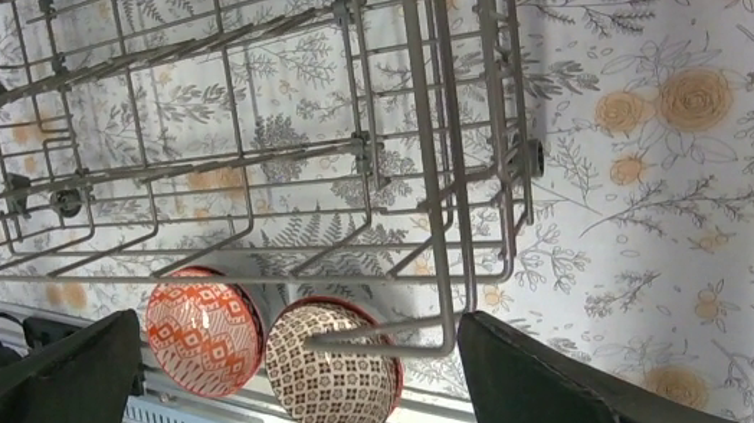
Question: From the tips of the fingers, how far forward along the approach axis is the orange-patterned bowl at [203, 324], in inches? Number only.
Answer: 7.7

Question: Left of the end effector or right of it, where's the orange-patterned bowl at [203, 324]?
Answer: left

